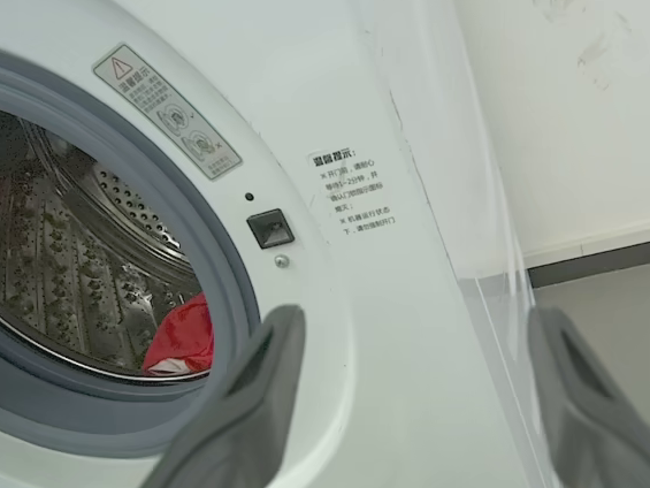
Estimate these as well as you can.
- the surface at (395, 122) depth (from camera): 10.8 inches
- estimated depth of the surface at (38, 448): 20.8 inches
- the surface at (381, 132) depth value: 10.9 inches
